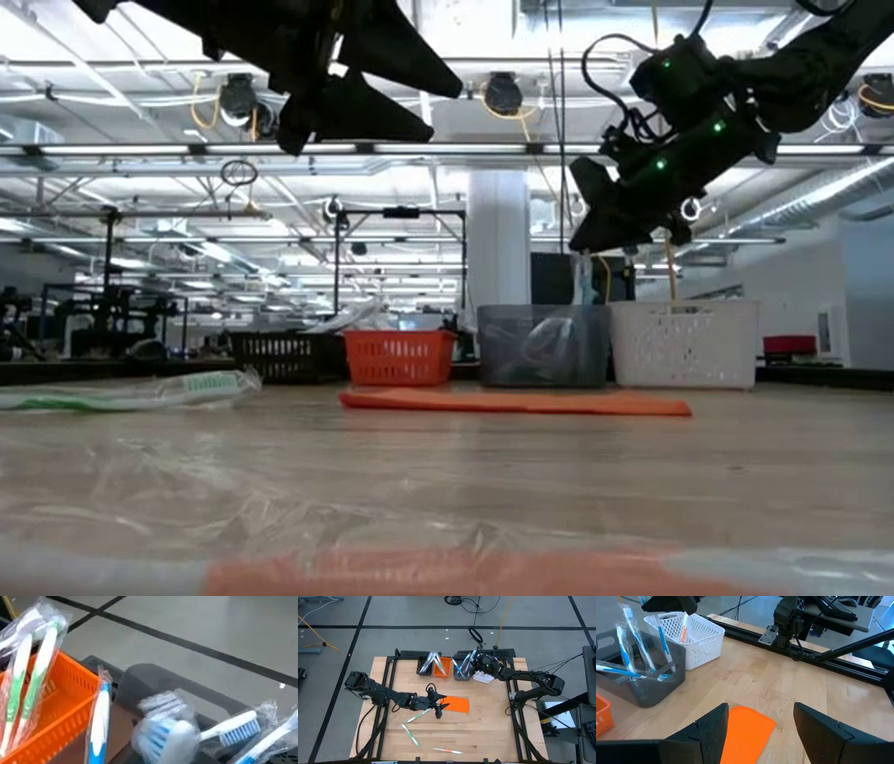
fingertips to the blue toothbrush located at column 164, row 741 - 2 cm.
